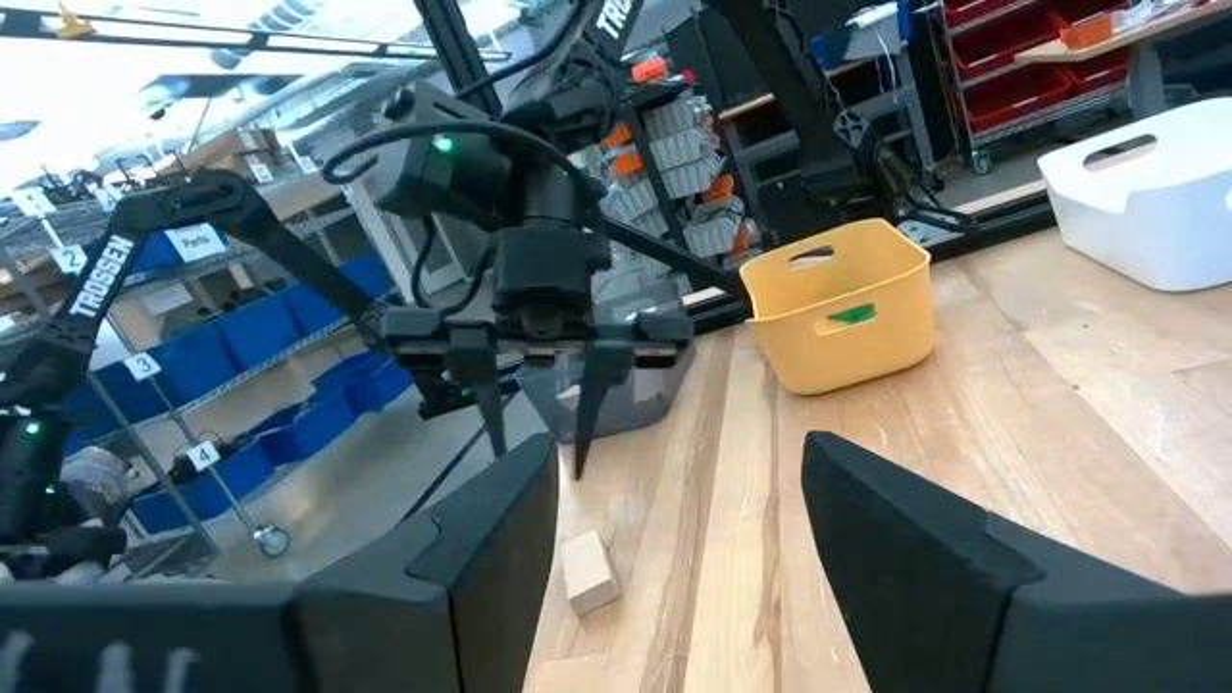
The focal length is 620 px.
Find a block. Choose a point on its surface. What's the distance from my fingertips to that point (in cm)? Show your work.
Where the fingertips would meet: at (676, 457), depth ≈ 10.9 cm
Block: at (591, 588), depth ≈ 36.9 cm
Forward = object depth - fingertip depth = 36.9 - 10.9 = 26.0 cm
Right of the fingertips ≈ -2.5 cm
Down from the fingertips ≈ 12.2 cm
Distance = √(forward² + right² + down²) = √(26.0² + (-2.5)² + 12.2²) = 28.8 cm
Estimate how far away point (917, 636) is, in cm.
7.1
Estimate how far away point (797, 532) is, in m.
0.36
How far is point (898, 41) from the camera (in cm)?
360.7
